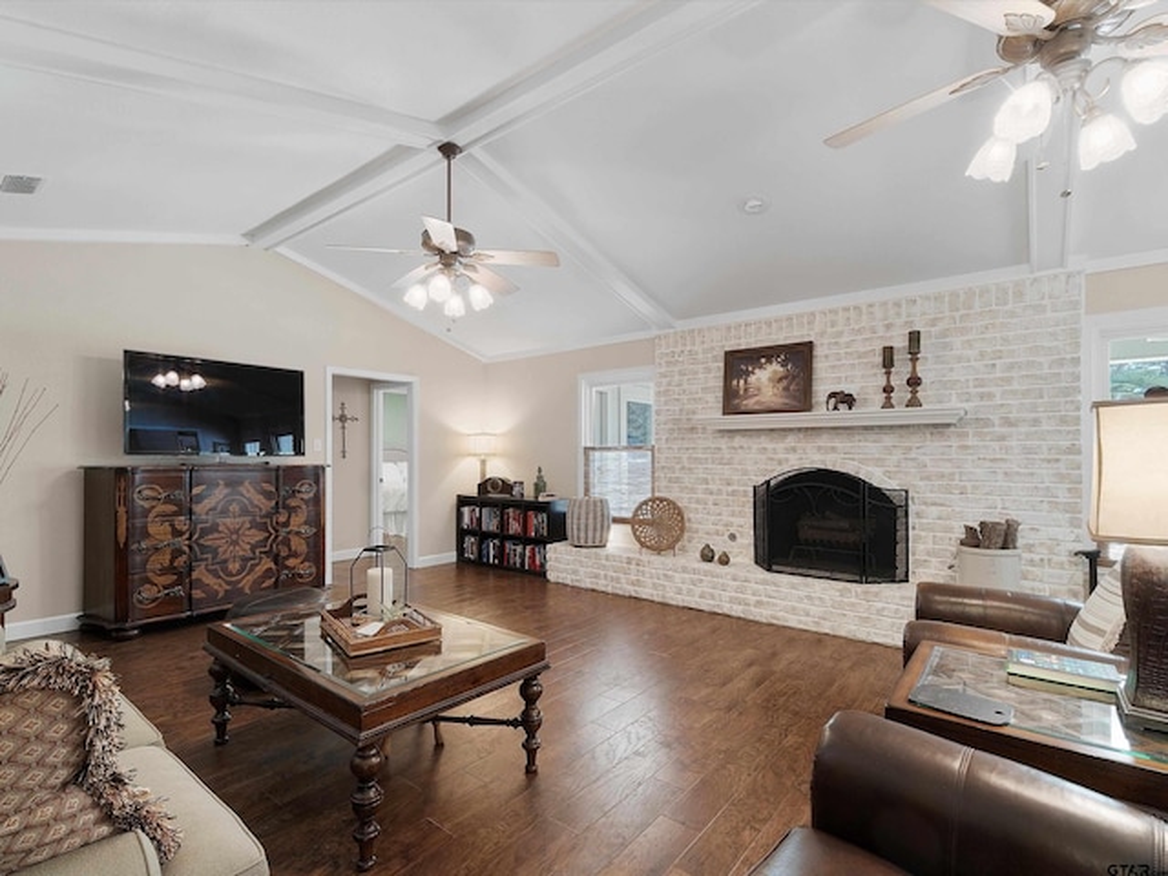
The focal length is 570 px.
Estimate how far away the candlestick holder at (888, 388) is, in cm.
417.6
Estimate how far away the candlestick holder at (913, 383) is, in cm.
407.8
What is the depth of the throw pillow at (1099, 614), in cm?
192.6
